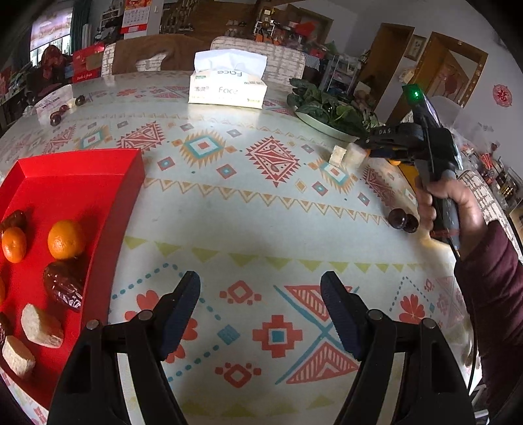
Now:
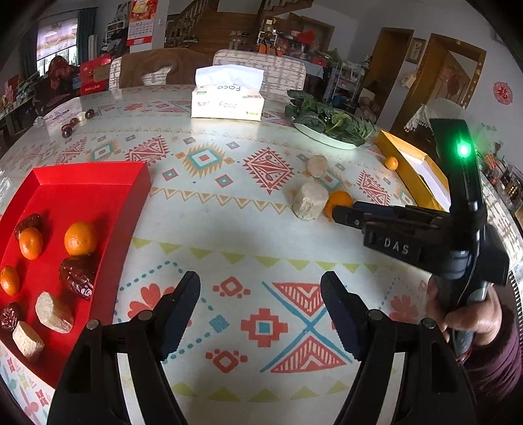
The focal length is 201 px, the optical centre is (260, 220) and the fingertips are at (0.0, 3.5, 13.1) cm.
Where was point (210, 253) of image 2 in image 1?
[215, 255]
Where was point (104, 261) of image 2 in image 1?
[93, 265]
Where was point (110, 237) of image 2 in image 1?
[100, 236]
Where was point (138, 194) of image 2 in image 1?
[131, 185]
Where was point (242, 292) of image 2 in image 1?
[253, 297]
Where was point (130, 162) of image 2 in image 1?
[122, 150]
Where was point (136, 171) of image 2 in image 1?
[129, 160]
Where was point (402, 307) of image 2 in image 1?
[411, 307]
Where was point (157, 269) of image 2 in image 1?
[154, 274]
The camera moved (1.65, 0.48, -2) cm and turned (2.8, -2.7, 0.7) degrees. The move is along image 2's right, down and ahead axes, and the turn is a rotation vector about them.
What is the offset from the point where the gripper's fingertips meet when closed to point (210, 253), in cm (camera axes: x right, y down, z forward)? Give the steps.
Same point in image 1: (215, 255)
Lens distortion: small
Without the rotation = (215, 255) rotated by (-2.8, 2.7, -0.7) degrees = (225, 265)
Parallax in x = 225 - 210 = 15 px
Pixels from centre = 225 - 260 = -35 px
Depth = (focal length · move right - pixels from centre · move ahead) / parallax = (201 · 1.65 - (-35) · (-2)) / 15 = (331.65 - 70) / 15 = 261.65 / 15 = 17.4 cm
Right of the camera ≈ -4.6 cm
Down from the camera ≈ 3.0 cm
Offset = (right, down, depth) - fingertips = (-4.6, 3.0, 17.4) - (0.0, 3.5, 13.1) = (-4.6, -0.5, 4.3) cm
Would closing now pinch that exact spot? no
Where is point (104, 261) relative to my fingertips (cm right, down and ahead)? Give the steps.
Same point in image 1: (93, 265)
Lens distortion: too large to triangulate
Depth ≈ 11.2 cm
Right of the camera ≈ -11.5 cm
Down from the camera ≈ 3.0 cm
Offset = (right, down, depth) - fingertips = (-11.5, 3.0, 11.2) - (0.0, 3.5, 13.1) = (-11.5, -0.5, -1.9) cm
Would closing now pinch that exact spot? no
